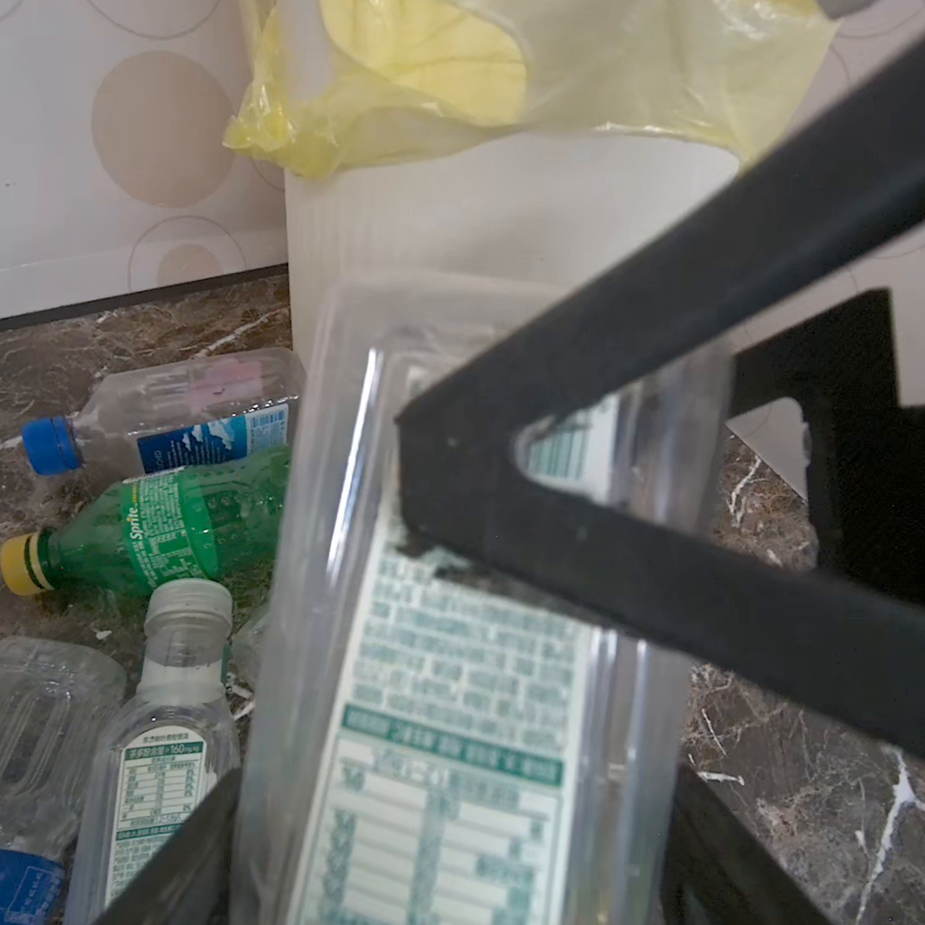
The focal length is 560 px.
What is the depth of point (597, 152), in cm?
21.3
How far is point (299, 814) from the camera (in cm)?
6.9
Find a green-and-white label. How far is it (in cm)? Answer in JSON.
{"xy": [166, 783], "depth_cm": 22.4}
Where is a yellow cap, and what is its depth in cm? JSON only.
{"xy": [17, 560], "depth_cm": 28.7}
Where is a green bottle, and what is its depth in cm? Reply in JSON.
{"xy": [194, 519], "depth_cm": 29.3}
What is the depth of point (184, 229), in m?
0.480
